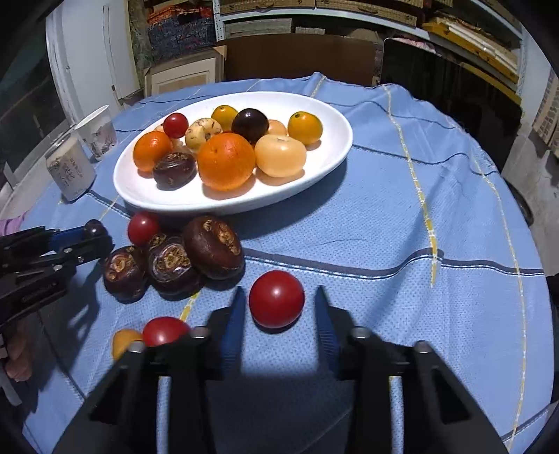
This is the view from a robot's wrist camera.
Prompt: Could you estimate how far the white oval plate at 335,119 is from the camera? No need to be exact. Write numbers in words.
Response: Eight inches

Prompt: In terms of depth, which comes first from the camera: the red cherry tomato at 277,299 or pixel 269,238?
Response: The red cherry tomato at 277,299

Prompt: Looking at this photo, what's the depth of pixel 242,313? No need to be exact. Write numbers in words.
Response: Four inches

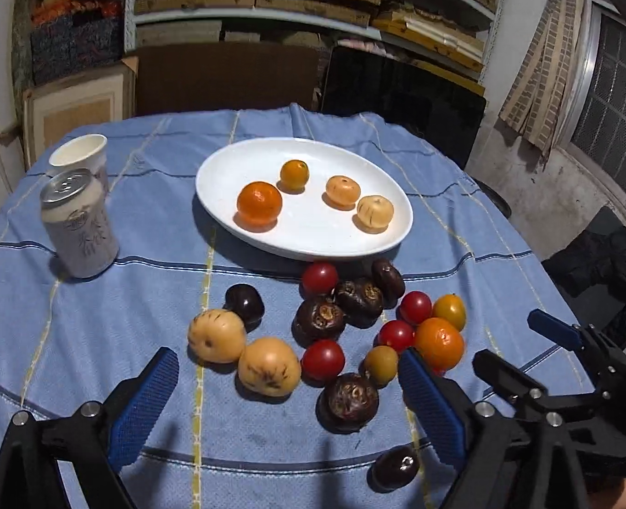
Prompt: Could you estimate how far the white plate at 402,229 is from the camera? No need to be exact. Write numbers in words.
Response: Twelve inches

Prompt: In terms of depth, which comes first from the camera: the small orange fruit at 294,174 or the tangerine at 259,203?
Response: The tangerine

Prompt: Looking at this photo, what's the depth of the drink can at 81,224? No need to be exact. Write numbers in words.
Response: Seven inches

